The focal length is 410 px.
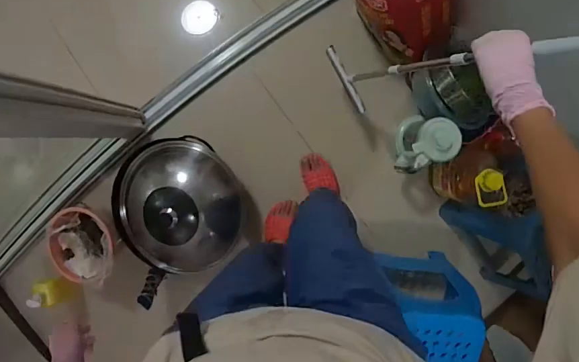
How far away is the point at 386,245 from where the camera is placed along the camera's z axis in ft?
4.572

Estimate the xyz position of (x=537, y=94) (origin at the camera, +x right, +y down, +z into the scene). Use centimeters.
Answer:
(29.4, -10.9, 42.3)

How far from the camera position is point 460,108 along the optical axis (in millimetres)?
1023

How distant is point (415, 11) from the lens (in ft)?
3.094

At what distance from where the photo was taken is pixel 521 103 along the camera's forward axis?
423mm

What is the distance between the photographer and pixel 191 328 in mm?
416

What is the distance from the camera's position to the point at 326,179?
4.101 ft

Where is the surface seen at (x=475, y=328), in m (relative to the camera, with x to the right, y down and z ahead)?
(0.464, 0.364, 0.907)

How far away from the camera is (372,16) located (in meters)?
1.022

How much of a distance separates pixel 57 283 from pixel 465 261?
4.452 feet

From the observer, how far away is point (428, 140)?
3.293 ft

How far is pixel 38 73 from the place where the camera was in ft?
6.022

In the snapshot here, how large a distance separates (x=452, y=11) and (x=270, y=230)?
846 mm

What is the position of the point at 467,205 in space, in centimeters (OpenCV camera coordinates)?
(57.2, 7.3, 124.3)
